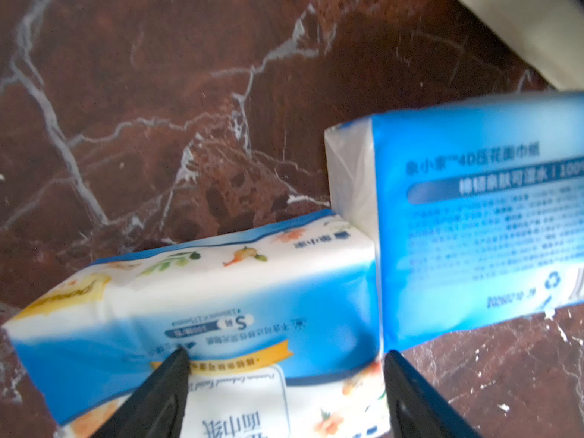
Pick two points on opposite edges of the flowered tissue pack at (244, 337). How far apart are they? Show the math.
Physical size ≈ 13.3 cm
Opposite edges: (19, 359), (379, 324)
Size in pixels = sqrt((379 - 19)^2 + (359 - 324)^2) = 362 px
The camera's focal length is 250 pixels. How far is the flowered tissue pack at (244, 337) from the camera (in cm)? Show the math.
Depth = focal length * physical size / size in pixels = 250 * 13.3 / 362 = 9.2 cm
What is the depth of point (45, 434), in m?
0.159
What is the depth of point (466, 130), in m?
0.088
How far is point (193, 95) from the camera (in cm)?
13.6
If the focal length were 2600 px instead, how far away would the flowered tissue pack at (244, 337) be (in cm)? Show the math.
Depth = focal length * physical size / size in pixels = 2600 * 13.3 / 362 = 95.5 cm
